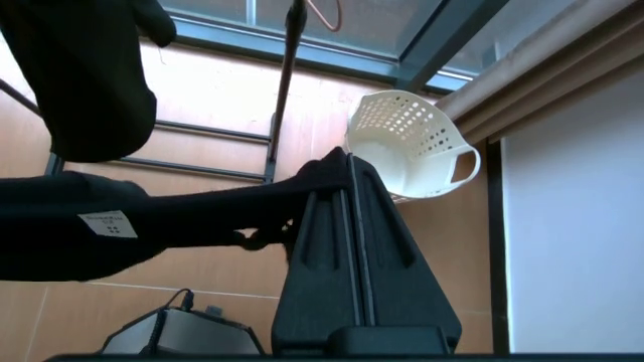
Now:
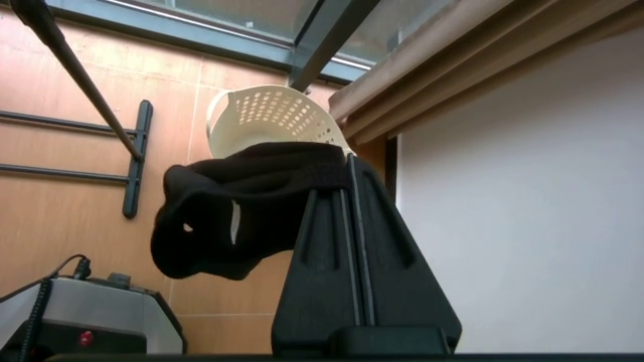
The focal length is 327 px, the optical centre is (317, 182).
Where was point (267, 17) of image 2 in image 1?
[376, 38]
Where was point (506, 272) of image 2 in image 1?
out of view
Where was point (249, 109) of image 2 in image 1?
[368, 114]
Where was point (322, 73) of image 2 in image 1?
[426, 84]
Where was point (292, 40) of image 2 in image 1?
[397, 56]
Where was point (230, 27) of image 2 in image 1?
[345, 48]
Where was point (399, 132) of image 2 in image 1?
[503, 135]
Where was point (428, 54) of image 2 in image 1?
[552, 50]
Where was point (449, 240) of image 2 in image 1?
[571, 234]
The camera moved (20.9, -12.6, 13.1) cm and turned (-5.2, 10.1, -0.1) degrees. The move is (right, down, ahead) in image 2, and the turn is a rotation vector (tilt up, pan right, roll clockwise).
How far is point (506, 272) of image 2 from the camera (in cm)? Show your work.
In image 1: out of view, so can't triangulate
Estimated depth ≈ 88.5 cm
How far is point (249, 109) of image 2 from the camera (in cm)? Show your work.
In image 1: (368, 114)
Lens distortion: small
Without the rotation = (368, 114) rotated by (5.2, -10.1, 0.1) degrees = (311, 83)
Disparity in x = 311 - 249 = 62 px
Pixels from centre = 311 - 317 = -6 px
Depth = (focal length · move right - pixels from centre · move ahead) / disparity = (327 · 20.9 - (-6) · 13.1) / 62 = (6834.3 - (-78.6)) / 62 = 6912.9 / 62 = 111.5 cm
